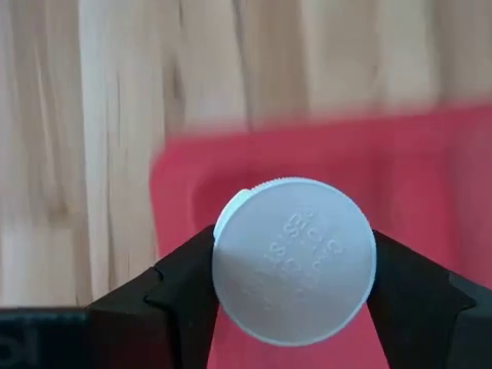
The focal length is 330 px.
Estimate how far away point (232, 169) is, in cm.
19.6
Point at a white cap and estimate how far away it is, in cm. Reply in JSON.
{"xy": [296, 256], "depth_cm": 8.8}
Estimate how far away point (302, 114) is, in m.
0.205
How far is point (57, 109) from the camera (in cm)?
18.4
